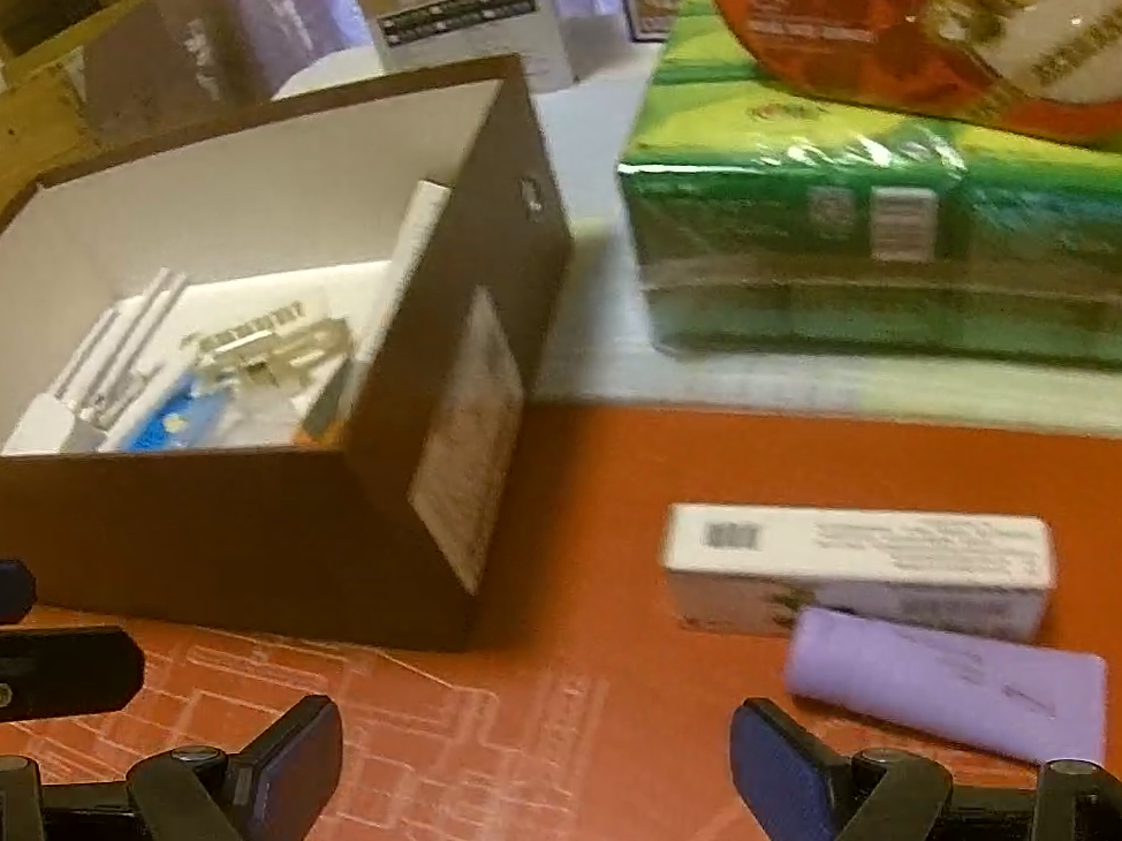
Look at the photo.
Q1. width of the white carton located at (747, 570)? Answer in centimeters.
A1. approximately 3.3 centimeters

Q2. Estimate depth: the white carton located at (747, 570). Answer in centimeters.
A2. approximately 26.7 centimeters

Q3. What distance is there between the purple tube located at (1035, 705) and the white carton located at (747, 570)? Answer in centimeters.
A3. approximately 10.5 centimeters

